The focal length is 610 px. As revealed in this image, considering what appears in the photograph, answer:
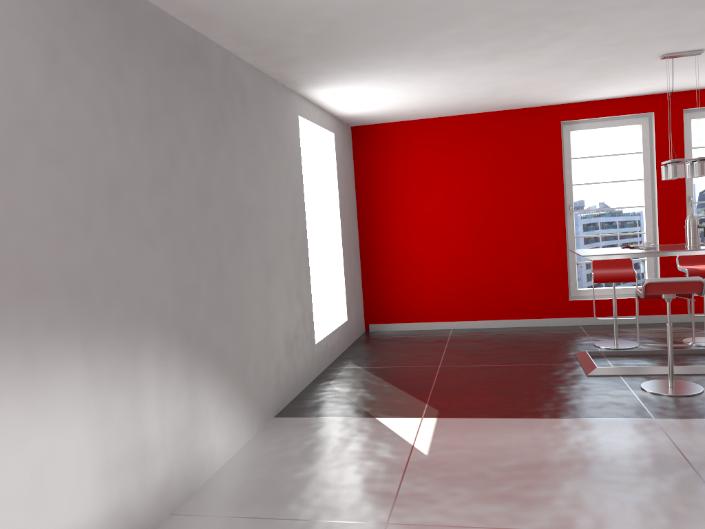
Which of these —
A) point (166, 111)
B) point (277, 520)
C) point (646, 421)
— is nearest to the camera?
point (277, 520)

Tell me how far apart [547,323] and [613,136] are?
7.61ft

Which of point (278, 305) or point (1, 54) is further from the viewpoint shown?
point (278, 305)

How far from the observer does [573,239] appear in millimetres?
7284

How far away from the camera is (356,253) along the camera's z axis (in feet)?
24.8

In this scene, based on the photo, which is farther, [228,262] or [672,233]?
[672,233]

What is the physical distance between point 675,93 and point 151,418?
6.56 m

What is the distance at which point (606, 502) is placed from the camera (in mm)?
2880

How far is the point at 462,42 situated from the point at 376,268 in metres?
3.83

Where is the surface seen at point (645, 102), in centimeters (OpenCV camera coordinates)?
(331, -183, 689)

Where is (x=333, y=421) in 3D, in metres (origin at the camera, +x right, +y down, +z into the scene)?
(-0.13, 1.12, 4.35)

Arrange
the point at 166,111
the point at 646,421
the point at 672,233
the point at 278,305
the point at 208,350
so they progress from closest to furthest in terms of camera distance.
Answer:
the point at 166,111 < the point at 208,350 < the point at 646,421 < the point at 278,305 < the point at 672,233

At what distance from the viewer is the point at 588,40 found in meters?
4.45

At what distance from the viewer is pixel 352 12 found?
138 inches

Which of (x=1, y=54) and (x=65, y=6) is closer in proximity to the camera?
(x=1, y=54)

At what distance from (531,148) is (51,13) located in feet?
19.1

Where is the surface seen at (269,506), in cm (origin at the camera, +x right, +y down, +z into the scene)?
(-42, 122, 308)

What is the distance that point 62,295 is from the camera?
239 cm

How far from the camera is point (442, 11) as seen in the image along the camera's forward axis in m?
3.60

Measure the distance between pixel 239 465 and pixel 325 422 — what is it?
839 mm

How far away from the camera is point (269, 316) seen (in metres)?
4.56

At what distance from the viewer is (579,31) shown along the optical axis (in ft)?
13.8

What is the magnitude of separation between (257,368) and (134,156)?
74.0 inches
